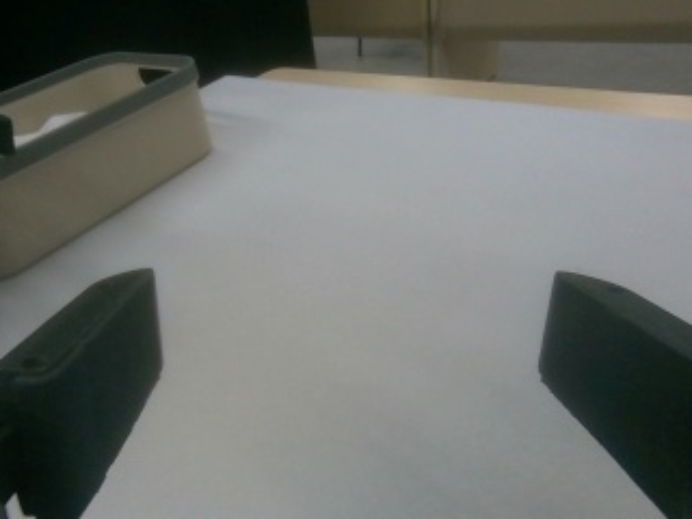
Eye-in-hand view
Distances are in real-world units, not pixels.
- Measure how far pixel (256, 145) and pixel (275, 193) are from each other.
- 10.4 centimeters
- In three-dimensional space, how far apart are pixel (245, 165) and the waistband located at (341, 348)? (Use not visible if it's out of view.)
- not visible
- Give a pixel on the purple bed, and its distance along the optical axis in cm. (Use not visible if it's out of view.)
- not visible
- For my depth test, please say which of pixel (130, 347) and the bin is the farther object. (Use not visible if it's out of view.)
- The bin
